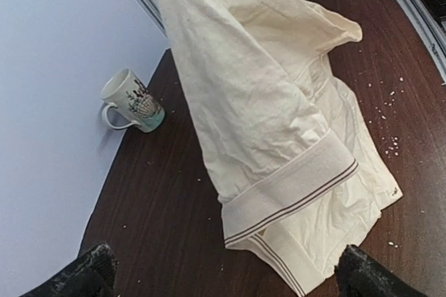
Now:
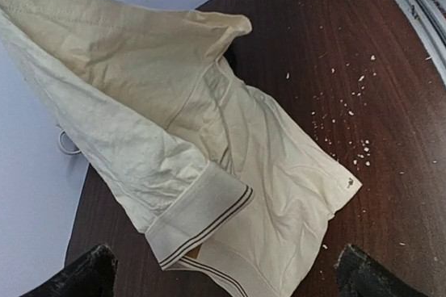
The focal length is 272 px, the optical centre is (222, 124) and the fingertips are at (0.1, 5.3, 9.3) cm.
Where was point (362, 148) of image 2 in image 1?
[392, 142]
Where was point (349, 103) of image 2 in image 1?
[382, 110]
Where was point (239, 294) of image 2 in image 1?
[283, 272]
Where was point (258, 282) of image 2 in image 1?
[303, 261]
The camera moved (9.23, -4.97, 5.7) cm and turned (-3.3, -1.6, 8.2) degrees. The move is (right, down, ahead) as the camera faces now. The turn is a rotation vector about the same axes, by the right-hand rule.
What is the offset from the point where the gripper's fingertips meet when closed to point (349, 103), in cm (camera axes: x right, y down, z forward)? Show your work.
Match in image 1: (382, 110)
Lens distortion: too large to triangulate
Depth ≈ 28.0 cm
Right of the camera ≈ 14.1 cm
Down from the camera ≈ -2.3 cm
Offset = (right, down, depth) − fingertips = (14.1, -2.3, 28.0) − (0.1, 5.3, 9.3) = (14.0, -7.6, 18.7) cm
Between the fingers? no
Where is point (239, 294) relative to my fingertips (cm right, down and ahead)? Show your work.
Match in image 1: (283, 272)
Lens distortion: too large to triangulate
Depth ≈ 23.5 cm
Right of the camera ≈ 1.7 cm
Down from the camera ≈ 17.0 cm
Offset = (right, down, depth) − fingertips = (1.7, 17.0, 23.5) − (0.1, 5.3, 9.3) = (1.6, 11.7, 14.2) cm
Between the fingers? no
